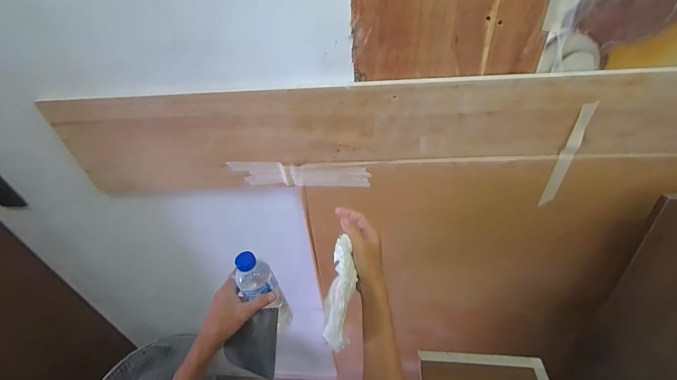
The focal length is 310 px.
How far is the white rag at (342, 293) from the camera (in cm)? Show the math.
Edge pixels: (349, 238), (332, 350)
Actual size ~ 16.4 cm
Size in pixels = sqrt((349 - 332)**2 + (350 - 238)**2) = 113 px
Distance = focal length * actual size / size in pixels = 310 * 16.4 / 113 = 45.0 cm
